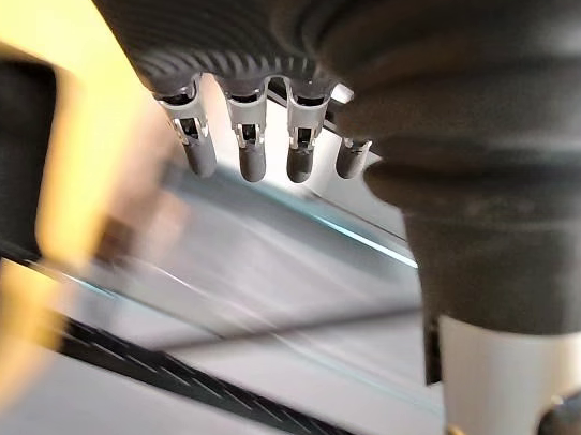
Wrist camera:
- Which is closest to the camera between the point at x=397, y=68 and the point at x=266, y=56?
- The closer one is the point at x=397, y=68.
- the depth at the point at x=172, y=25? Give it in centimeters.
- Around 7.0 cm.
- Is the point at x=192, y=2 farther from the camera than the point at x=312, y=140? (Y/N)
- N.
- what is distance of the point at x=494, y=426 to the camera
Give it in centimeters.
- 6.0 cm, roughly.
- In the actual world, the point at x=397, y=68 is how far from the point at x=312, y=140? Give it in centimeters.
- They're about 12.7 cm apart.
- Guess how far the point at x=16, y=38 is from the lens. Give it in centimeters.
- It's 16.2 cm away.
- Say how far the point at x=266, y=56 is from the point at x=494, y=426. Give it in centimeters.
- About 9.1 cm apart.
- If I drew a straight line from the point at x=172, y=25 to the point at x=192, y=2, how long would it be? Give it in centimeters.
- Around 0.9 cm, point to point.
